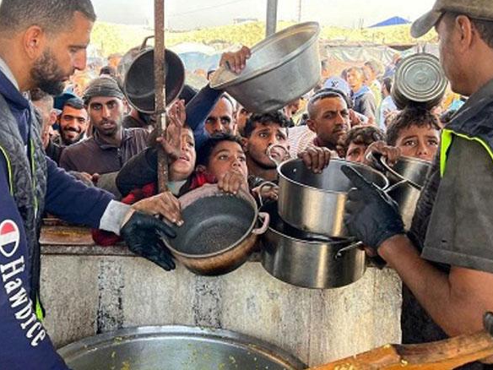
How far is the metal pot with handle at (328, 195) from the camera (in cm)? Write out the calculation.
Opposite edges: (278, 185), (388, 185)
Real span ≈ 38.4 cm
Span in the image = 388 - 278 = 110 px
Focal length ≈ 520 px
Distance = focal length × real span / span in the image = 520 × 38.4 / 110 = 181.5 cm
